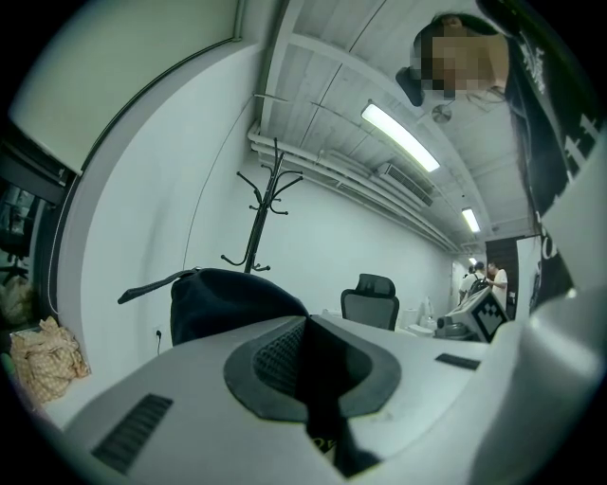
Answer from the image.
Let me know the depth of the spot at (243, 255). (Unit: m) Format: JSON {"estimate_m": 1.74}
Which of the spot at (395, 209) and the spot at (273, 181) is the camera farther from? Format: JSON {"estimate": "spot at (395, 209)"}
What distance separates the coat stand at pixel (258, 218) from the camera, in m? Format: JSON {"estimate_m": 0.72}
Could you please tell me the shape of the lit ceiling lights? The lit ceiling lights are long, narrow rectangles.
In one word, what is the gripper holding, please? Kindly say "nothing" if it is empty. Nothing
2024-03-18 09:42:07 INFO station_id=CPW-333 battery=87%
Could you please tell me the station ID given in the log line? The station ID is CPW-333.
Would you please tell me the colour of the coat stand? The coat stand is black.
